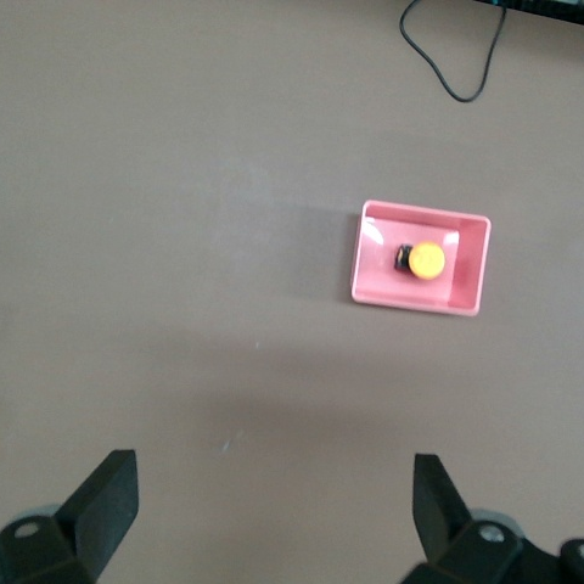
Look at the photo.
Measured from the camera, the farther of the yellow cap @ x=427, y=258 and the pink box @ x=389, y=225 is the pink box.
